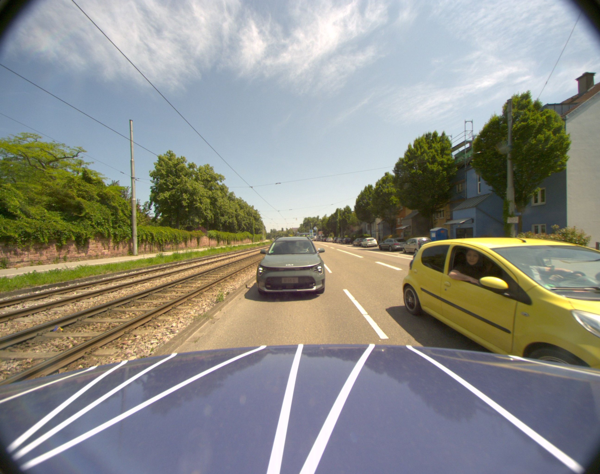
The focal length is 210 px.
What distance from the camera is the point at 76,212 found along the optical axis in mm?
13685

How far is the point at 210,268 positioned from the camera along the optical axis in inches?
499

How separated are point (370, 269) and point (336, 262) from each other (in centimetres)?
328

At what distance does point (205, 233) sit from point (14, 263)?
2284cm

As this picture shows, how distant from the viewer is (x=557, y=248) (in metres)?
13.8

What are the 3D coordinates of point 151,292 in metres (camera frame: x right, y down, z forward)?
(-5.13, 1.82, 7.22)

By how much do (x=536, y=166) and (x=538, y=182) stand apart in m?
1.29

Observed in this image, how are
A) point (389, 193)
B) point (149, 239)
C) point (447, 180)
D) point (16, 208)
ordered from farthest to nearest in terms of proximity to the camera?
point (389, 193), point (447, 180), point (149, 239), point (16, 208)

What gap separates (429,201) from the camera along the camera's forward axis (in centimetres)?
2330

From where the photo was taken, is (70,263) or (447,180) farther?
(447,180)

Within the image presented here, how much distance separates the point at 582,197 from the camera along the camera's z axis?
46.8 feet

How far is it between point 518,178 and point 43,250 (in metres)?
30.0

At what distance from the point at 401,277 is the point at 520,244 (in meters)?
15.8

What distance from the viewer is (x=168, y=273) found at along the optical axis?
37.2ft

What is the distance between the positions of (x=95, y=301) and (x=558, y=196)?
2594 cm

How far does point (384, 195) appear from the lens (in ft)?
114

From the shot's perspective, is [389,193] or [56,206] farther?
[389,193]

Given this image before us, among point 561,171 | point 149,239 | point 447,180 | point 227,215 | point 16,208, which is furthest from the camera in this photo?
point 227,215

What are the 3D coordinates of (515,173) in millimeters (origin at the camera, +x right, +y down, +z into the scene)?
(15029, -4603, 14781)

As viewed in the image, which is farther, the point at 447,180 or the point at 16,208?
the point at 447,180

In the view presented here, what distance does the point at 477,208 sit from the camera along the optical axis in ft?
61.3

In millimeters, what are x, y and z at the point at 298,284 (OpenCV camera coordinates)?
(-71, 1069, 4972)

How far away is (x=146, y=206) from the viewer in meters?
32.7
